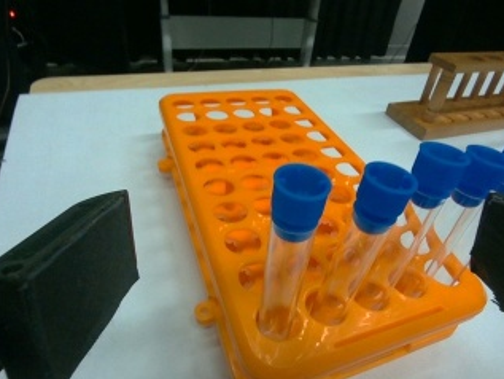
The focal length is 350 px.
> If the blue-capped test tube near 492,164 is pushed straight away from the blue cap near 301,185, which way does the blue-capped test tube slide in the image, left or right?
right
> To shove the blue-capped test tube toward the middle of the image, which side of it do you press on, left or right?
right
